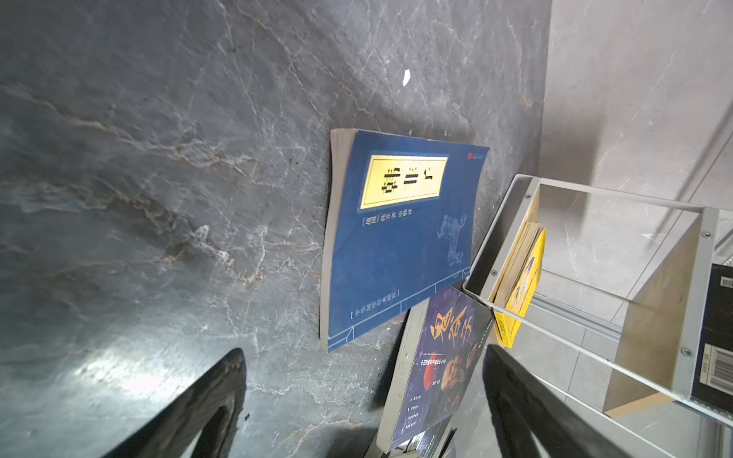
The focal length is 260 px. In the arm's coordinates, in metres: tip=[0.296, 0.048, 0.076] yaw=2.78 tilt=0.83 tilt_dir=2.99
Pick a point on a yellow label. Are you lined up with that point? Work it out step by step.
Yellow label: at (403, 182)
Where the gripper would land, going straight down: (277, 293)
Gap right in the image ≈ 0.089 m
Gap up in the image ≈ 0.047 m
Image right, in the arm's axes = (cos(yaw), sin(yaw)) = (cos(2.78), sin(2.78)) = (-0.935, 0.354)
Image up, in the arm's axes = (-sin(yaw), cos(yaw)) = (-0.354, -0.935)
Move = gap right * image right + gap up * image up = 0.089 * (-0.935, 0.354) + 0.047 * (-0.354, -0.935) = (-0.100, -0.012) m
New position = tip + move = (0.296, 0.048) + (-0.100, -0.012) = (0.196, 0.036) m
Distance to move = sqrt((-0.100)^2 + (-0.012)^2) = 0.101 m
Lined up (within 0.02 m)? 0.101 >= 0.02, so no
